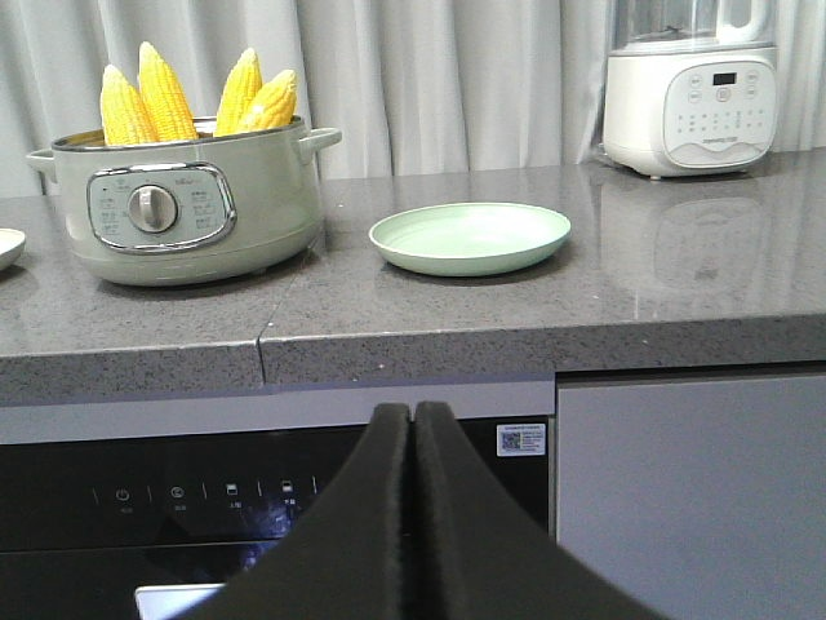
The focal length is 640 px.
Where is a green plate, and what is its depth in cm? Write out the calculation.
Pixel: (462, 238)
Endpoints: (371, 239), (565, 239)
Size in pixels = 565 − 371 = 194 px
Actual size ≈ 18.8 cm
Depth = focal length × actual size ÷ size in pixels = 640 × 18.8 ÷ 194 = 62.0 cm
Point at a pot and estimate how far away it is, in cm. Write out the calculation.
Pixel: (159, 213)
Endpoints: (62, 215), (316, 188)
Size in pixels = √((316 − 62)² + (215 − 188)²) = 255 px
Actual size ≈ 23.1 cm
Depth = focal length × actual size ÷ size in pixels = 640 × 23.1 ÷ 255 = 58.0 cm
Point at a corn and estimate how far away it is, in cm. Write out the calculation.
Pixel: (161, 91)
Endpoints: (143, 101), (180, 86)
Size in pixels = √((180 − 143)² + (101 − 86)²) = 40 px
Actual size ≈ 4.3 cm
Depth = focal length × actual size ÷ size in pixels = 640 × 4.3 ÷ 40 = 68.8 cm
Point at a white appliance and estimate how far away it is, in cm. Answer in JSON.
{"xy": [692, 80], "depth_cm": 81.2}
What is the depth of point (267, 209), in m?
0.580
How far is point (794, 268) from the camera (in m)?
0.547
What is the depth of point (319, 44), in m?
1.015
